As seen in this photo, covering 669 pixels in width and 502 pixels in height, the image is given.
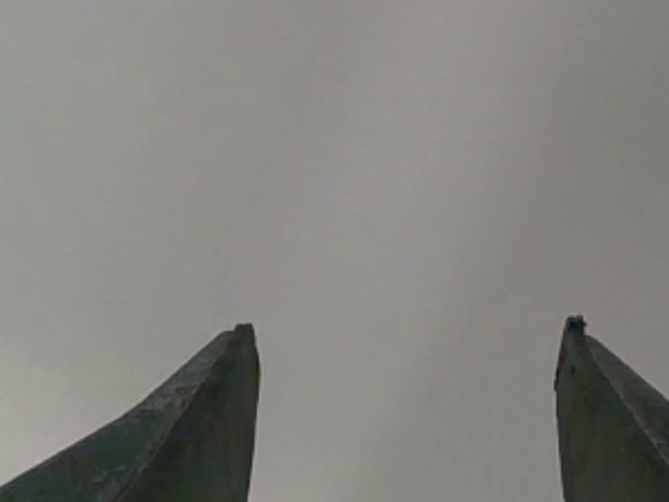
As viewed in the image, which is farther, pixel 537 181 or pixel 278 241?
pixel 278 241

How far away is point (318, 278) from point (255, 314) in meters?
0.021

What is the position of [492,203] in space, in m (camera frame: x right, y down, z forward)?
(0.043, -0.013, 0.257)

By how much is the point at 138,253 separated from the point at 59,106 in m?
0.051

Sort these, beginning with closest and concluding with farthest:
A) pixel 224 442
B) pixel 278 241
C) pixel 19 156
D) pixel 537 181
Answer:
pixel 224 442 < pixel 537 181 < pixel 278 241 < pixel 19 156

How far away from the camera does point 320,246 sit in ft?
0.889

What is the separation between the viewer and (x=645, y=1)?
0.813ft

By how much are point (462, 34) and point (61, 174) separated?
0.412 ft

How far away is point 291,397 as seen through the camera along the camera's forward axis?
0.272 m

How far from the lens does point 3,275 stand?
0.300 meters

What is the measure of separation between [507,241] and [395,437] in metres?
0.061

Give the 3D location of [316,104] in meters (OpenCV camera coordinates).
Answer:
(-0.004, -0.041, 0.273)

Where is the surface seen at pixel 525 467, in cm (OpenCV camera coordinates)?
(5.1, 5.7, 25.2)

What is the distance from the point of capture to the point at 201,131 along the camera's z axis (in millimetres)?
283

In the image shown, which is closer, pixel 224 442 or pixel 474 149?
pixel 224 442

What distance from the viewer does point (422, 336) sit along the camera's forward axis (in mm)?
262

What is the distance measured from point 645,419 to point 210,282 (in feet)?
0.622

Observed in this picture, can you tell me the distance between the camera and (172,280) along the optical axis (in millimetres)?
284

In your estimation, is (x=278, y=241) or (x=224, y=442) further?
(x=278, y=241)

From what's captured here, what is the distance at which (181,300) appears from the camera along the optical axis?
283 millimetres

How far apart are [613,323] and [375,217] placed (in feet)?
0.230

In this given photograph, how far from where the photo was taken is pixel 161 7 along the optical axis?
0.946ft

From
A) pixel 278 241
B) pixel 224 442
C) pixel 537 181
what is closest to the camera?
pixel 224 442
